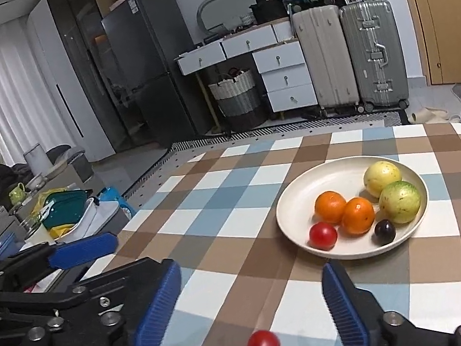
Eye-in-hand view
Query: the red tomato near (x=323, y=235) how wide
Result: around 3.2 cm
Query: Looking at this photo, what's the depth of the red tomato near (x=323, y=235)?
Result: around 28.4 cm
